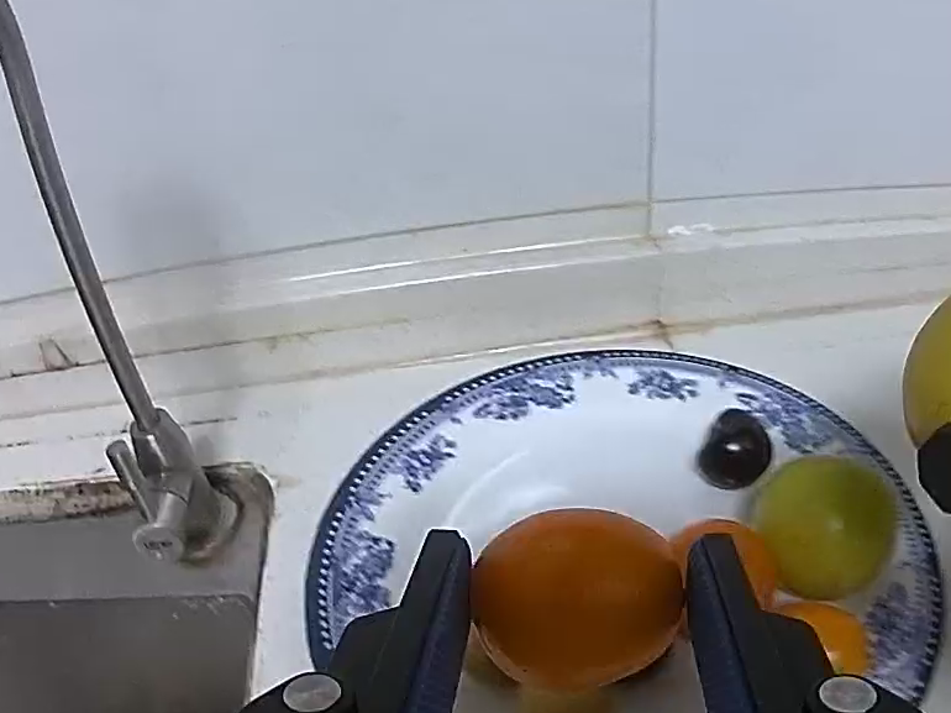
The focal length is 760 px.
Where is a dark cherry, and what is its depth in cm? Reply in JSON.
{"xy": [736, 449], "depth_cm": 27.5}
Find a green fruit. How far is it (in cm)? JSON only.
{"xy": [824, 525], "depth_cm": 22.2}
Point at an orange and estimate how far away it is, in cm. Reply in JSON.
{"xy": [579, 596], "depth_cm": 11.1}
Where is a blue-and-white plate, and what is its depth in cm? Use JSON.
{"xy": [409, 496], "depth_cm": 27.8}
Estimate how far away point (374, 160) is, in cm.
30.9
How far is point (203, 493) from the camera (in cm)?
28.2
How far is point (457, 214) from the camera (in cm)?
33.3
